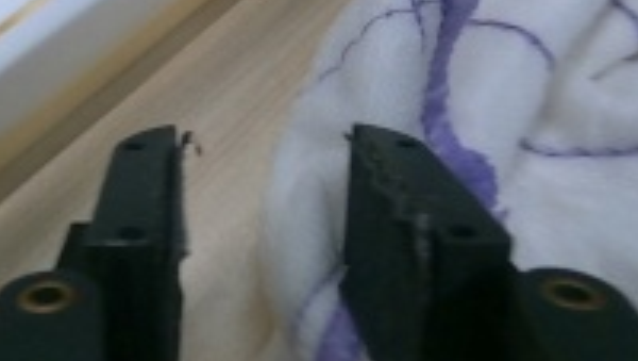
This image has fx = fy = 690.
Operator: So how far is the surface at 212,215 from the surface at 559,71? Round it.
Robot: About 8 cm
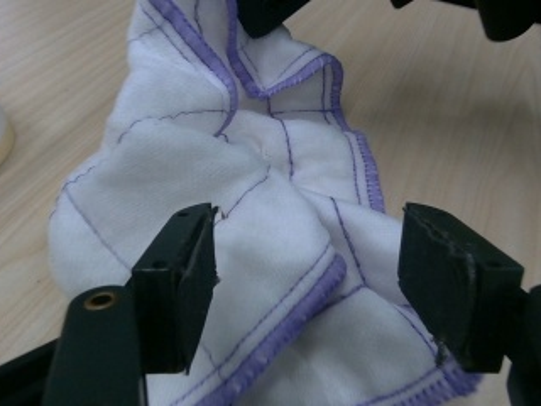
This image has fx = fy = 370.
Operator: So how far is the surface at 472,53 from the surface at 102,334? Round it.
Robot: About 30 cm
